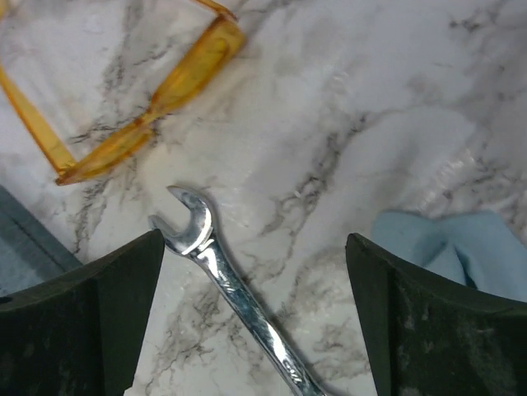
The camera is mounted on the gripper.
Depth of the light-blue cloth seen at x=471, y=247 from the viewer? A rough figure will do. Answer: About 18 cm.
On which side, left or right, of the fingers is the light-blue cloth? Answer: Right.
